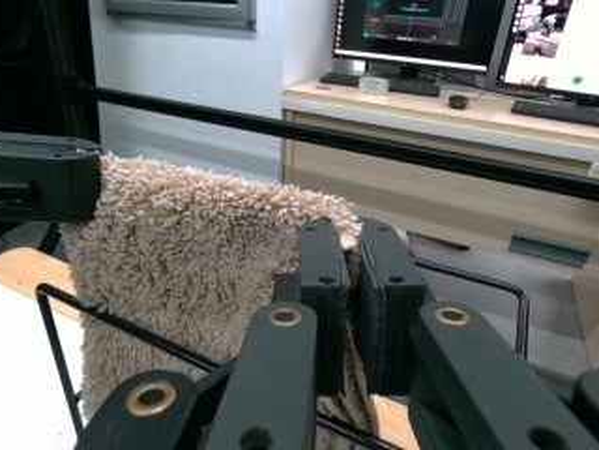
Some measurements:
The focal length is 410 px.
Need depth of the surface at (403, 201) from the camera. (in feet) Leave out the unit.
4.6
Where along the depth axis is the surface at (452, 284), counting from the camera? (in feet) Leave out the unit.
5.6
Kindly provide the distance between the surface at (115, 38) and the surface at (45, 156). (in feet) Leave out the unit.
5.7
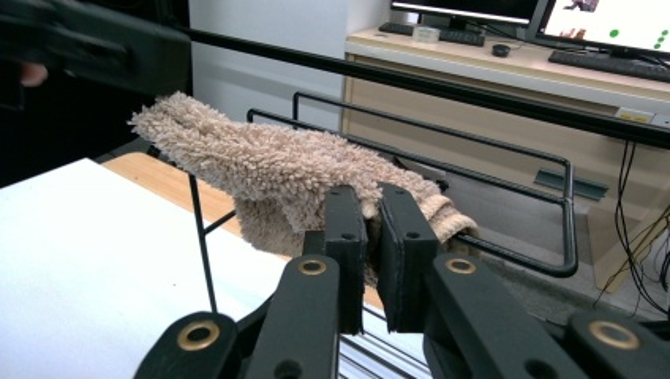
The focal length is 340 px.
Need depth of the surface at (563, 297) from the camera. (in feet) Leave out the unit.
4.1
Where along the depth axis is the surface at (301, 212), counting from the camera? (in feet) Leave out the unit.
0.4
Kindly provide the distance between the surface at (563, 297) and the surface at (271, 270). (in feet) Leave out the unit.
4.1
